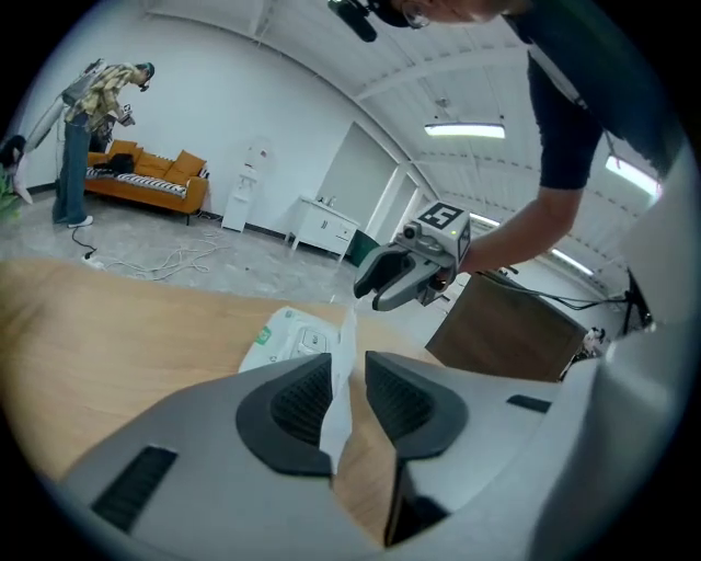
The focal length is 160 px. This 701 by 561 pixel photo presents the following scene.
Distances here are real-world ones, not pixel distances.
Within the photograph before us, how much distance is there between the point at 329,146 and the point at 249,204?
168.3 cm

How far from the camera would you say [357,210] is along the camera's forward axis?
3484 millimetres

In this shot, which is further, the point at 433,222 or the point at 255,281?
the point at 255,281

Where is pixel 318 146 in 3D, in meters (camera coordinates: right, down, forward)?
(-0.500, -2.142, 2.325)

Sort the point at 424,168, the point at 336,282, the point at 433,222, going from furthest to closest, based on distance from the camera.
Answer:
the point at 424,168, the point at 336,282, the point at 433,222

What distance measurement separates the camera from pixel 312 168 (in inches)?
97.24

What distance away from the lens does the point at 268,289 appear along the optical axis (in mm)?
1204

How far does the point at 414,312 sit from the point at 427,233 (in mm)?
2369

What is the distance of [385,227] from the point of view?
420.5 cm

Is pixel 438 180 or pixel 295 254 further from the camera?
pixel 438 180

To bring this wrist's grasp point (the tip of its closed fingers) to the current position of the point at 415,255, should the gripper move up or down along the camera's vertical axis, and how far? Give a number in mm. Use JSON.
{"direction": "up", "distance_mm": 82}

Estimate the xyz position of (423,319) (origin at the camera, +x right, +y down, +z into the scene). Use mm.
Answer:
(1097, 656, 2247)

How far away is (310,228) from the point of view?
2.470 metres

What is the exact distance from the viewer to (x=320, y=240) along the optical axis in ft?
8.776

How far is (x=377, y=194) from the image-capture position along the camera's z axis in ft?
11.726

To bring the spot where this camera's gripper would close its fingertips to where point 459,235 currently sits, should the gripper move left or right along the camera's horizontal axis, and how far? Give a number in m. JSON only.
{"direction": "right", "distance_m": 0.146}

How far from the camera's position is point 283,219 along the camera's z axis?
261.6cm

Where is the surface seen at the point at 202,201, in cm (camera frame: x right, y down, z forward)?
(-202.1, -102.0, 172.7)

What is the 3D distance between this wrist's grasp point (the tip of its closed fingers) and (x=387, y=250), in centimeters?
18.3

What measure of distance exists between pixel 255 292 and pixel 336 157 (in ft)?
9.103

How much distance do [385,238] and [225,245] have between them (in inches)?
147.95

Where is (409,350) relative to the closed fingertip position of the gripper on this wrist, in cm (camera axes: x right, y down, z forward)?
(15.6, 15.0, 29.7)

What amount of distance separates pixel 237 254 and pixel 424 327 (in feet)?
7.617

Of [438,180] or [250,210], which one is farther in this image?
[438,180]

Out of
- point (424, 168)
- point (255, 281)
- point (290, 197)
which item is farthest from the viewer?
point (424, 168)

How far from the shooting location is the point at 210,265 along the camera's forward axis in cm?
107.0

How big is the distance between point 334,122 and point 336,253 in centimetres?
243.5
